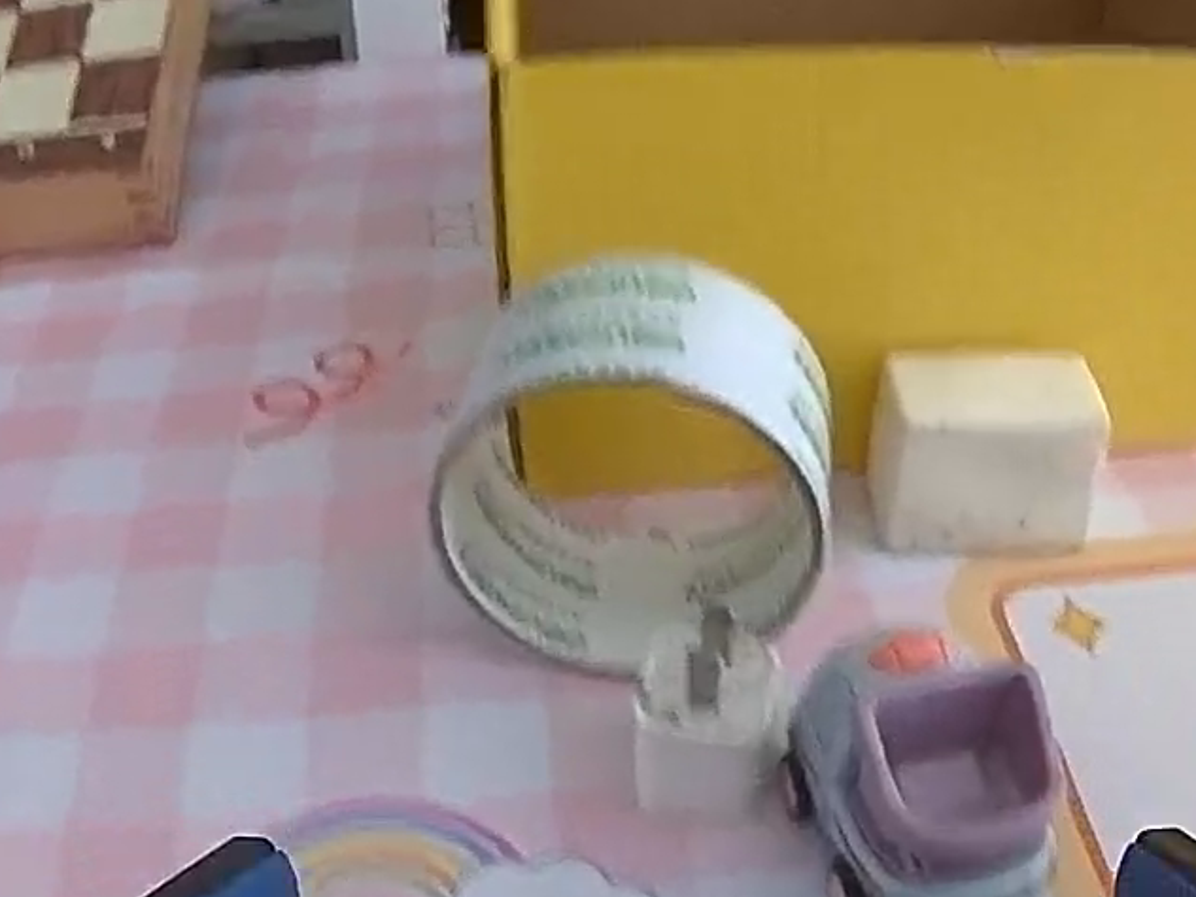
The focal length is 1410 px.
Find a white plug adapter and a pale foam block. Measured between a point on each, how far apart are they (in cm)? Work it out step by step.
White plug adapter: pixel (703, 720), depth ≈ 26.9 cm
Pale foam block: pixel (987, 454), depth ≈ 33.1 cm
Gap across the image ≈ 8.6 cm
Depth gap = 33.1 - 26.9 = 6.2 cm
Straight-line distance = √(gap across the image² + depth gap²) = √(8.6² + 6.2²) = 10.6 cm
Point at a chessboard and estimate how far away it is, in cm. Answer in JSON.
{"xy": [42, 0], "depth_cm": 45.3}
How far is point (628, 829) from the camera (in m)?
0.282
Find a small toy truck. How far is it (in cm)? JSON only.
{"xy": [922, 794], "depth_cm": 25.4}
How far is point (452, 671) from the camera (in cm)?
31.4
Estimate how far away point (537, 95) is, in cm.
28.9
